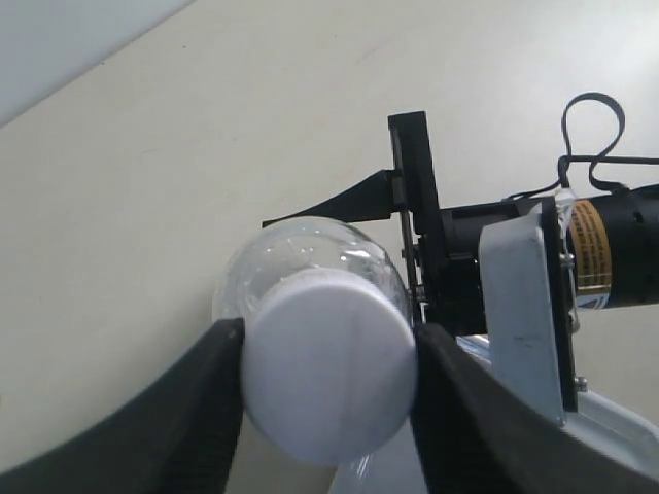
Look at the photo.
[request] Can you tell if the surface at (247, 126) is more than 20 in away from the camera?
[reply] No
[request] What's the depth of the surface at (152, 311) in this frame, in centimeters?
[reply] 32.4 cm
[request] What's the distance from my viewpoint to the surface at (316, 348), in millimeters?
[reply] 101 mm
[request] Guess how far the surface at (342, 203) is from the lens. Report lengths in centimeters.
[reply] 25.1 cm
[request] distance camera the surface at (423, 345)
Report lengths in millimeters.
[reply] 106 mm
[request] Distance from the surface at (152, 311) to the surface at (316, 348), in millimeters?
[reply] 250 mm
